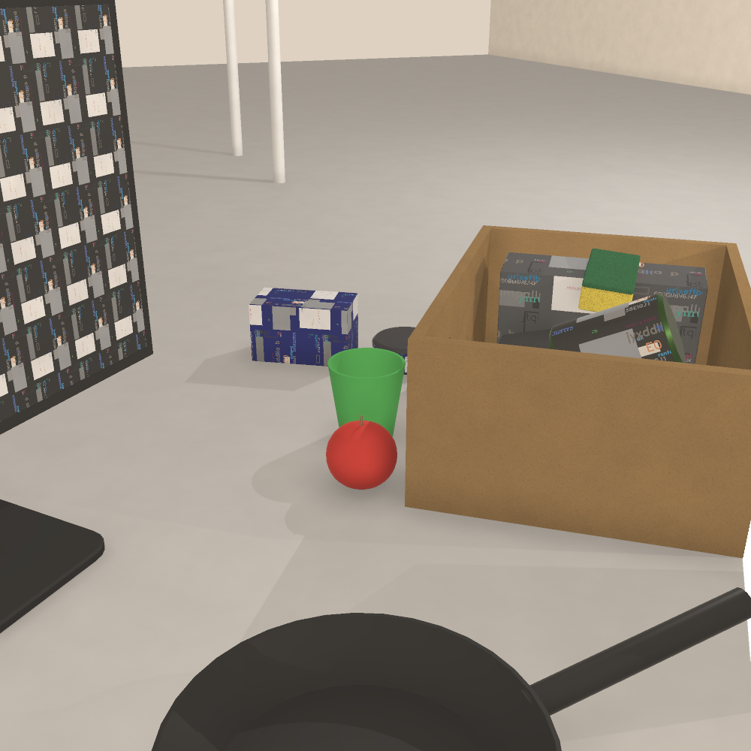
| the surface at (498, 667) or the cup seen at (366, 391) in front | surface at (498, 667) |
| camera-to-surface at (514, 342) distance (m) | 1.022 |
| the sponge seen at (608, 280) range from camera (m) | 0.977 |
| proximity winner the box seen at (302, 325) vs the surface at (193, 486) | surface at (193, 486) |
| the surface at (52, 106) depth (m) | 0.729 |
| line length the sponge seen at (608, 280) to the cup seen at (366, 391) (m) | 0.297 |
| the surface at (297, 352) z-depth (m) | 1.142 |
